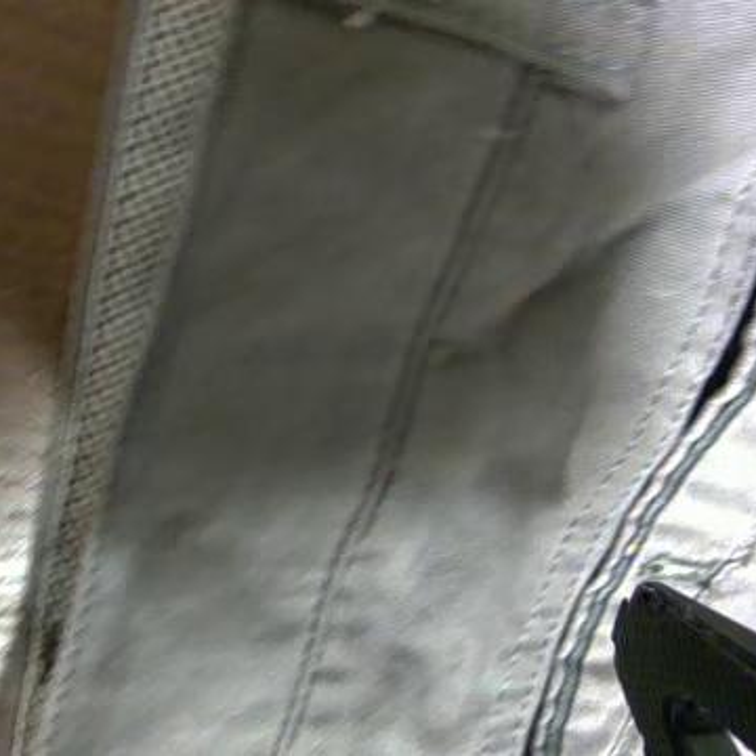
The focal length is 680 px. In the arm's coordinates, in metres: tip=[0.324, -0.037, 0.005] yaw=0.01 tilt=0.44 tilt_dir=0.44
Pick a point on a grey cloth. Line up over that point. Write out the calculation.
Grey cloth: at (557, 368)
Spot straight below the gripper: (258, 571)
Error right in the picture ~ 0.050 m
Error up in the picture ~ 0.030 m
Picture right, in the arm's axes = (cos(yaw), sin(yaw)) = (cos(0.01), sin(0.01)) = (1.000, 0.010)
Picture up, in the arm's axes = (-sin(yaw), cos(yaw)) = (-0.010, 1.000)
Move = error right * picture right + error up * picture up = 0.050 * (1.000, 0.010) + 0.030 * (-0.010, 1.000) = (0.050, 0.030) m
Target = tip + move = (0.324, -0.037) + (0.050, 0.030) = (0.374, -0.007) m
Distance to move = sqrt(0.050**2 + 0.030**2) = 0.058 m
Lined up to begin with (within 0.02 m)? 0.058 >= 0.02, so no
